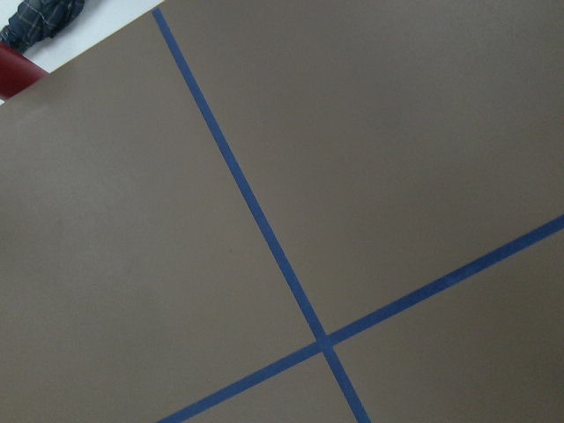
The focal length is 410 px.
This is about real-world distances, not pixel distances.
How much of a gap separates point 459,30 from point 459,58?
1.11 inches

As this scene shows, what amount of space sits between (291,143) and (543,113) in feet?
0.72

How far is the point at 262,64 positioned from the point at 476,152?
218mm

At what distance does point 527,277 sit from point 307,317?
18.3 centimetres

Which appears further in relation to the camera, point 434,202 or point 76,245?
point 76,245

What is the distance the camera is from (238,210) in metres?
0.39

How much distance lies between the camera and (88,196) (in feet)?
1.39

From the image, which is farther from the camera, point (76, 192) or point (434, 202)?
point (76, 192)

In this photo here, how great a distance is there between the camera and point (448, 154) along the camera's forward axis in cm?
35.9

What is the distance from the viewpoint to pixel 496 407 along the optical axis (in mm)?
321

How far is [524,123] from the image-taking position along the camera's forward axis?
1.150 feet

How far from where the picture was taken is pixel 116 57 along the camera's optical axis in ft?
1.46

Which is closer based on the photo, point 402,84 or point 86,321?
point 402,84

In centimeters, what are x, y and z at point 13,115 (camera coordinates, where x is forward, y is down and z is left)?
(46.1, -11.1, 30.4)

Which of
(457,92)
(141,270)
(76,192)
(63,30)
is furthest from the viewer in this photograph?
(63,30)

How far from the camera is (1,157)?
45.5cm

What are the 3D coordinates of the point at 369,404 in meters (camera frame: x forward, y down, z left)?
(0.339, 0.158, -0.072)

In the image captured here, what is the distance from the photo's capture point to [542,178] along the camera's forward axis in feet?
1.12

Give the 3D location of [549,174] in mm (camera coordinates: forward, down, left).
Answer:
(340, -33, -222)

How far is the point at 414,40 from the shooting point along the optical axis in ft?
1.25

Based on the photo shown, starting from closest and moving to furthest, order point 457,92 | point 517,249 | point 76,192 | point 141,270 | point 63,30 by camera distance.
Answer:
point 517,249
point 457,92
point 141,270
point 76,192
point 63,30

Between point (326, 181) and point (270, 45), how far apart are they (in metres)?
0.15

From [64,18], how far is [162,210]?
365mm
